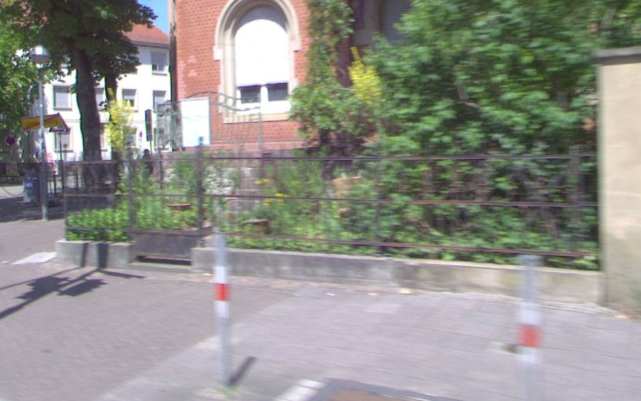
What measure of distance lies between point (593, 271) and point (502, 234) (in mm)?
948

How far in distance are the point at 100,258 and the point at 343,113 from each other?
14.5 feet

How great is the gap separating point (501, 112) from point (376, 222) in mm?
1652

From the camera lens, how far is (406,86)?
6.29 metres

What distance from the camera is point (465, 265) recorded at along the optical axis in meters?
5.73

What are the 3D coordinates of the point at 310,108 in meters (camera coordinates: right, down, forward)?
(-0.17, -1.47, 9.91)

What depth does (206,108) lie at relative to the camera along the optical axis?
1148cm

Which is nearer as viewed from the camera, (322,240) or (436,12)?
(436,12)

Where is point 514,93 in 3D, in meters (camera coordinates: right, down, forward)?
(1.80, -0.96, 5.64)

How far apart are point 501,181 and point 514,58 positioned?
3.85ft

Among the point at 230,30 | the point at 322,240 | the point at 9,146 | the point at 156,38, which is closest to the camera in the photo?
the point at 322,240

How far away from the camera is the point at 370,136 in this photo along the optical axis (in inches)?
388

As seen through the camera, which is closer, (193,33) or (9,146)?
(193,33)

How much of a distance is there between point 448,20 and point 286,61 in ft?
25.0

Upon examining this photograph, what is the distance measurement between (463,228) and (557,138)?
157 centimetres

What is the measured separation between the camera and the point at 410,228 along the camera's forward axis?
622 centimetres

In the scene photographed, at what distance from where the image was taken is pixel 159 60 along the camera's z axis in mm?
49592

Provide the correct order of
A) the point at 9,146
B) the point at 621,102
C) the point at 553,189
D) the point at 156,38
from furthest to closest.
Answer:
the point at 156,38, the point at 9,146, the point at 553,189, the point at 621,102

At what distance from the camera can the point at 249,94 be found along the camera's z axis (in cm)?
1349

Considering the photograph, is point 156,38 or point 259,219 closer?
point 259,219

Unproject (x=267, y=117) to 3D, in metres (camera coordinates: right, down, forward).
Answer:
(-1.14, -1.73, 12.98)

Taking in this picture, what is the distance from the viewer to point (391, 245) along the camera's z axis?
6569 millimetres

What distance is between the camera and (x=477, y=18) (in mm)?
6089
